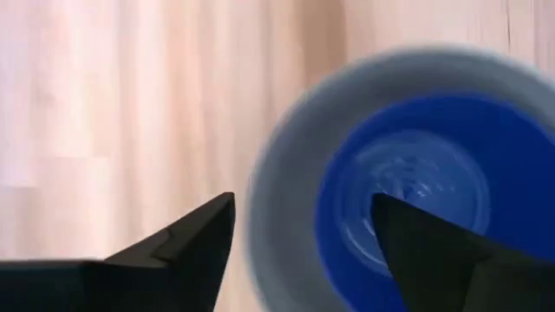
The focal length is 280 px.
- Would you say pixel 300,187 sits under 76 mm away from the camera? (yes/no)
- no
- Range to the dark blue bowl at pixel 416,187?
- 163 mm
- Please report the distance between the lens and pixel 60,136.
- 186 mm
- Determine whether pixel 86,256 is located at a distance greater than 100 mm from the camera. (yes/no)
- yes
